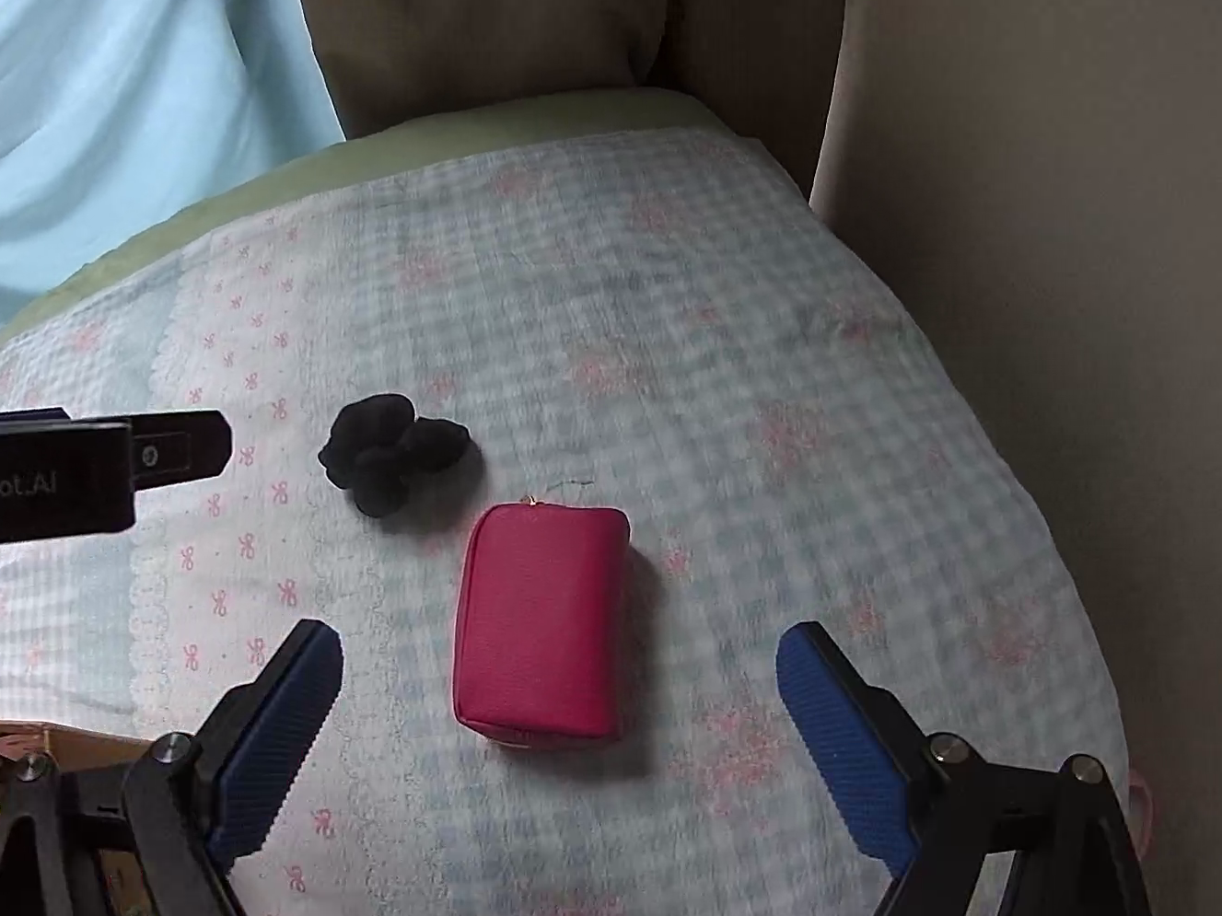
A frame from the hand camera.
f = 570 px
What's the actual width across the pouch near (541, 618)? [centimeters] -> 6.8 cm
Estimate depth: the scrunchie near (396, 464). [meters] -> 0.273 m
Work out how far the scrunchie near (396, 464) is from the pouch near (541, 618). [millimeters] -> 110 mm
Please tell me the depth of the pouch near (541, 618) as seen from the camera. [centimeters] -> 21.9 cm
